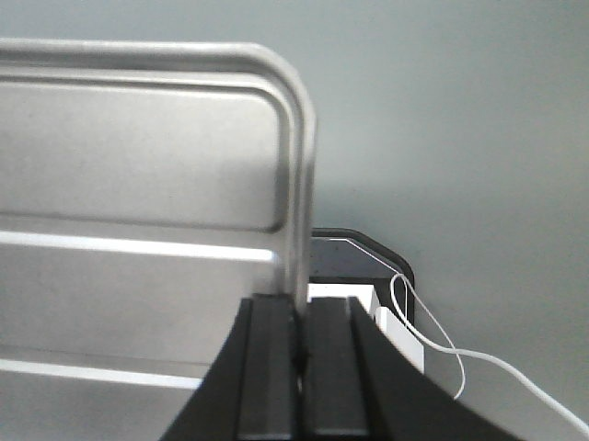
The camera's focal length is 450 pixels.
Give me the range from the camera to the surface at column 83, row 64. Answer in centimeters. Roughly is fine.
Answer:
About 13 centimeters from the camera.
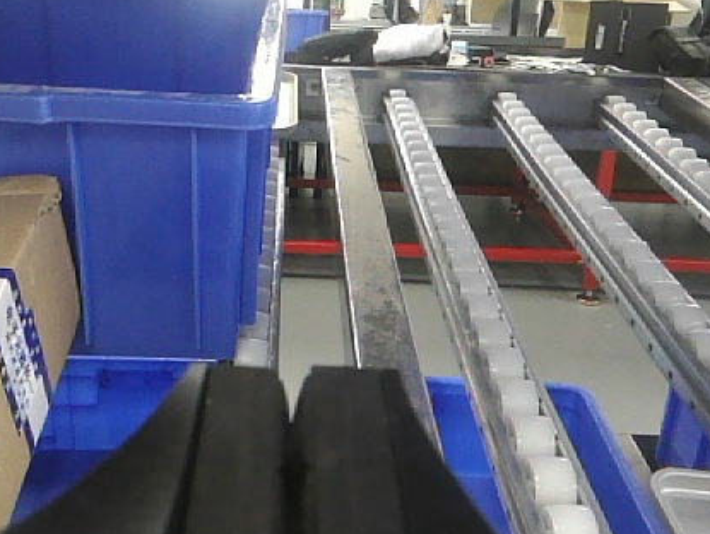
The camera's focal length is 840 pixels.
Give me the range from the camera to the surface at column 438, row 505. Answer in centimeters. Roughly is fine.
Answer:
About 9 centimeters from the camera.
